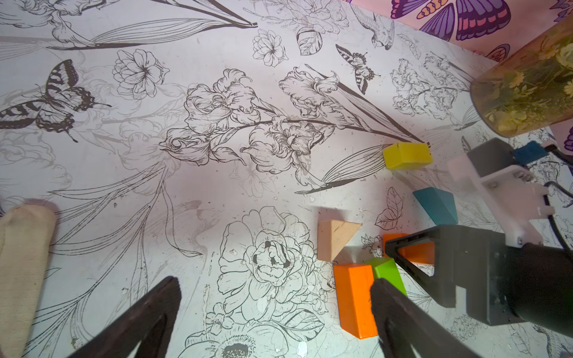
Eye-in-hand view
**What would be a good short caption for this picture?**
Robot grippers among colorful toy blocks

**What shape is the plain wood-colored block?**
It looks like a triangular wedge.

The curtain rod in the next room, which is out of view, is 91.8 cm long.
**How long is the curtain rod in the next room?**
The curtain rod is 91.8 cm long.

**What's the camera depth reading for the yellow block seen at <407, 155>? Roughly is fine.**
284 millimetres

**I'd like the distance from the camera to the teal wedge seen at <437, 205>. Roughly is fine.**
287 millimetres

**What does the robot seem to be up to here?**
Handling or arranging toy blocks

